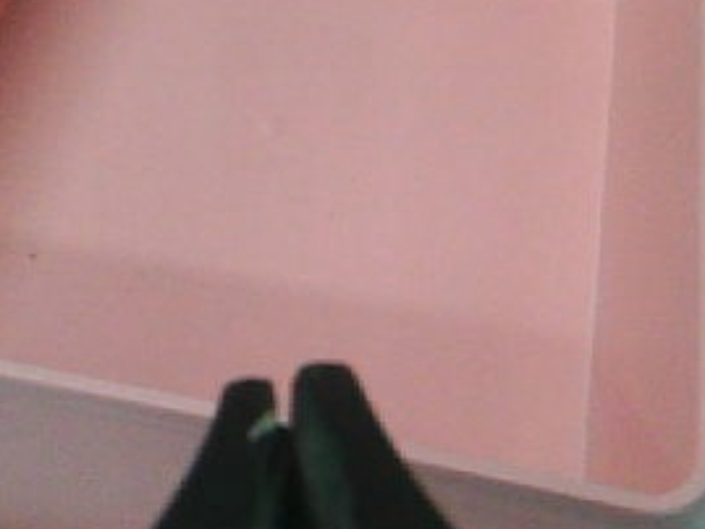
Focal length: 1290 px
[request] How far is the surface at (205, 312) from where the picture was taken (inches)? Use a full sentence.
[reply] From where the picture was taken, the surface at (205, 312) is about 15.0in away.
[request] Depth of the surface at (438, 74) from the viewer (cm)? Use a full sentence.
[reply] Measured from the camera, the surface at (438, 74) is 44.6cm away.
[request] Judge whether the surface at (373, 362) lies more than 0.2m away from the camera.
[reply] Yes
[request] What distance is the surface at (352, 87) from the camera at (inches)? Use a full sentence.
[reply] The depth of the surface at (352, 87) is 17.3in.
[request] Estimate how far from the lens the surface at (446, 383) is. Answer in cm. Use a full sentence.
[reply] The range from the camera to the surface at (446, 383) is 37.3cm.
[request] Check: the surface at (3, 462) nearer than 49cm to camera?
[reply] Yes
